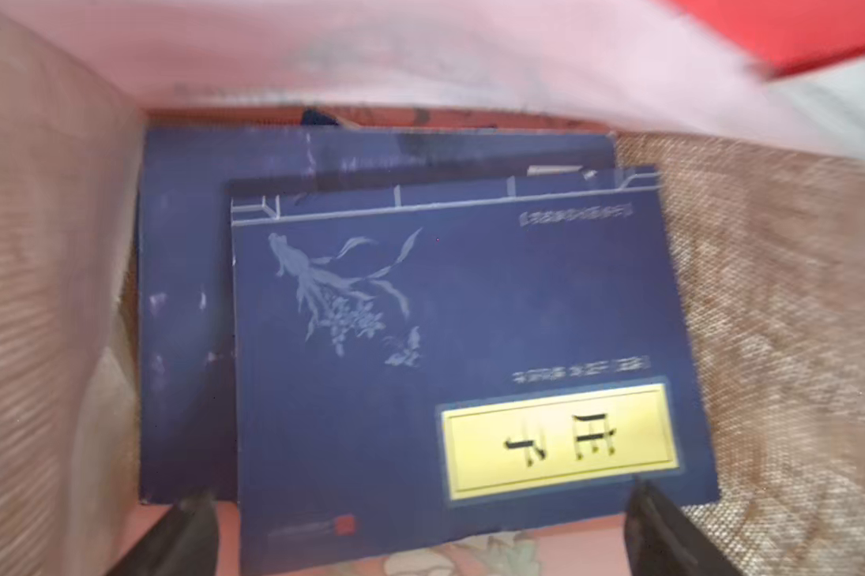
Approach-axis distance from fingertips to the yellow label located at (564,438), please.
~8.9 centimeters.

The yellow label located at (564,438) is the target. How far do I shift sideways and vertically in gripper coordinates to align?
5.9 centimeters right, 8.0 centimeters down.

